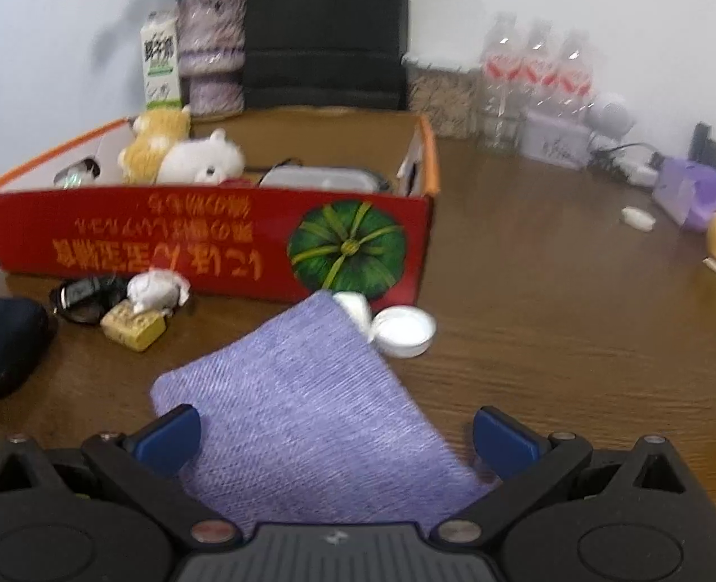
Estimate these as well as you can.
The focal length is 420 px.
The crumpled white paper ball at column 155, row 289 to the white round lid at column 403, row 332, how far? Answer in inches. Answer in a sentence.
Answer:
Measured in 3D, the distance from the crumpled white paper ball at column 155, row 289 to the white round lid at column 403, row 332 is 5.2 inches.
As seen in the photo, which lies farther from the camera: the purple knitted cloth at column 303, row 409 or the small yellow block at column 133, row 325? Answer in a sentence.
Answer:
Comparing the purple knitted cloth at column 303, row 409 with the small yellow block at column 133, row 325, the object at greater depth is the small yellow block.
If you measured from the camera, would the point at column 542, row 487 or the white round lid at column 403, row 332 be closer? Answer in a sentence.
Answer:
Measured from the camera, the closer of the point at column 542, row 487 and the white round lid at column 403, row 332 is the point at column 542, row 487.
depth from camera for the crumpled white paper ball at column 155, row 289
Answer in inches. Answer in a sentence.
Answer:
The crumpled white paper ball at column 155, row 289 is at a depth of 8.0 inches.
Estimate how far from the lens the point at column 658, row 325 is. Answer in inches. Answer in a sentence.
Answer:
Relative to the camera, the point at column 658, row 325 sits at a depth of 9.3 inches.
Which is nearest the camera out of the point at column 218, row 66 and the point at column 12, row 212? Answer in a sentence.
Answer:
Of the point at column 218, row 66 and the point at column 12, row 212, nearest the camera position is the point at column 12, row 212.
